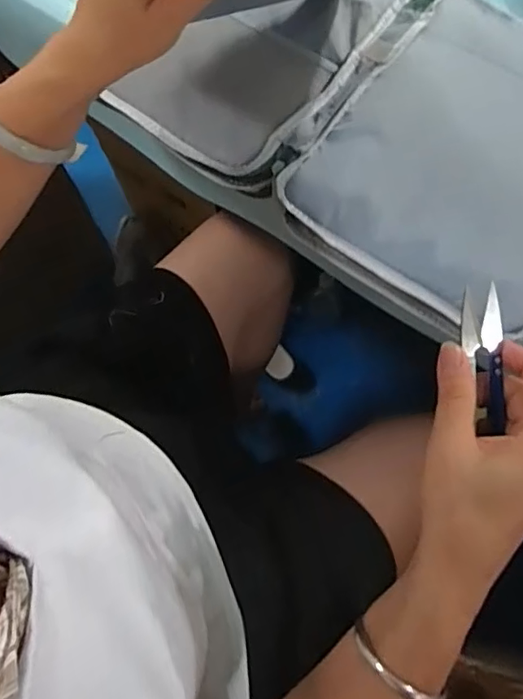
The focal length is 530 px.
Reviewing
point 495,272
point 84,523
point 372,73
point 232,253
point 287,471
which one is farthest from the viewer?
point 232,253

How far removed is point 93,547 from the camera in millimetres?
296

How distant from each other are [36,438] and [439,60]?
1.451ft

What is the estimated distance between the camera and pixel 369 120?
0.43m

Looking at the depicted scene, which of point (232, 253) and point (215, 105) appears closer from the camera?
point (215, 105)

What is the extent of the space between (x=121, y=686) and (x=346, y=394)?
0.87m

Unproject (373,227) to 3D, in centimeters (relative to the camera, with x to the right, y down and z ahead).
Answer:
(8.8, -9.8, 39.7)

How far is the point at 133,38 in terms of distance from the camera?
287mm

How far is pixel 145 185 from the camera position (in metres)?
0.88

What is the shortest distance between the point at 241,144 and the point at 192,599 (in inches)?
13.54

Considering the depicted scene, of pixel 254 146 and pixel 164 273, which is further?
pixel 164 273

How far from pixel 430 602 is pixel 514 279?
226 millimetres

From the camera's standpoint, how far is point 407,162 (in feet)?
1.38

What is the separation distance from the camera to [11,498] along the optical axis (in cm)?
28.5

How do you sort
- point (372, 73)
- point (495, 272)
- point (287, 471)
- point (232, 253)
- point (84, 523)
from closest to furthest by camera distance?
1. point (84, 523)
2. point (495, 272)
3. point (372, 73)
4. point (287, 471)
5. point (232, 253)

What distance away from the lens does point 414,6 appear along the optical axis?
453 mm

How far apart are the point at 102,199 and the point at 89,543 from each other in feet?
3.58

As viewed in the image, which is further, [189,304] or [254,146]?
[189,304]

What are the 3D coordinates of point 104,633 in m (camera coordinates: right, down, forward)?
(-0.068, 0.121, 0.272)

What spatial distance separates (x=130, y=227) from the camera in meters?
1.03

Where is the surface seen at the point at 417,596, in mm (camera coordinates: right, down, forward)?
(82, 122, 295)

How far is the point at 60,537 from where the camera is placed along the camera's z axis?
0.957ft

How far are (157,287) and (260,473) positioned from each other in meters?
0.23
